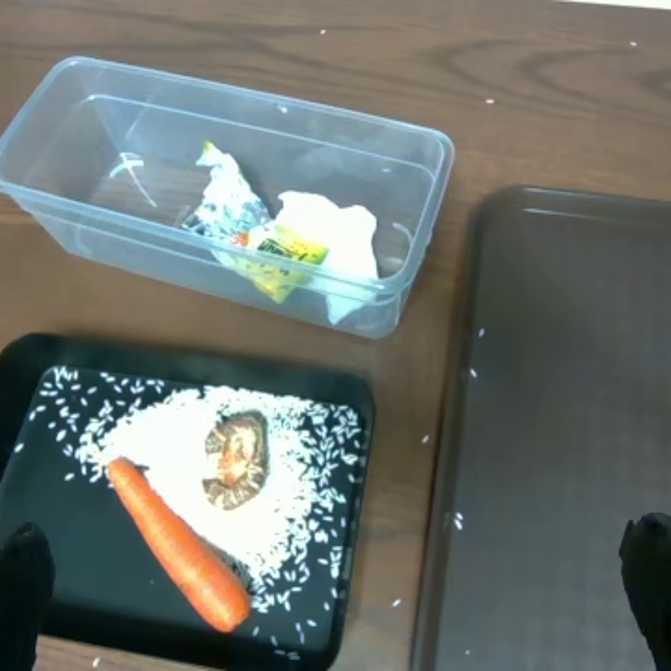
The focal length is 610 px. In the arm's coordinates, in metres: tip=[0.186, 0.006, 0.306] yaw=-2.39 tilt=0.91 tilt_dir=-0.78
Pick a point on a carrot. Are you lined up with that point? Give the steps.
Carrot: pixel (204, 576)
Going straight down, the gripper lands at: (354, 607)
Offset right in the picture ≈ -0.090 m
Offset up in the picture ≈ 0.015 m
Picture right, in the arm's axes = (cos(yaw), sin(yaw)) = (cos(-2.39), sin(-2.39)) = (-0.731, -0.683)
Picture up, in the arm's axes = (-sin(yaw), cos(yaw)) = (0.683, -0.731)
Move = offset right × picture right + offset up × picture up = -0.090 × (-0.731, -0.683) + 0.015 × (0.683, -0.731) = (0.076, 0.051) m
New position = tip + move = (0.186, 0.006) + (0.076, 0.051) = (0.262, 0.057) m
Length of the move = √(0.076² + 0.051²) = 0.092 m
Lined up (within 0.02 m)? 0.092 ≥ 0.02, so no
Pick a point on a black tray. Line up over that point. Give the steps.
Black tray: pixel (120, 606)
Going straight down, the gripper lands at: (354, 607)
Offset right in the picture ≈ -0.149 m
Offset up in the picture ≈ -0.002 m
Picture right, in the arm's axes = (cos(yaw), sin(yaw)) = (cos(-2.39), sin(-2.39)) = (-0.731, -0.683)
Picture up, in the arm's axes = (-sin(yaw), cos(yaw)) = (0.683, -0.731)
Move = offset right × picture right + offset up × picture up = -0.149 × (-0.731, -0.683) + (-0.002) × (0.683, -0.731) = (0.108, 0.103) m
New position = tip + move = (0.186, 0.006) + (0.108, 0.103) = (0.294, 0.109) m
Length of the move = √(0.108² + 0.103²) = 0.149 m
Already lined up (within 0.02 m)? 0.149 ≥ 0.02, so no
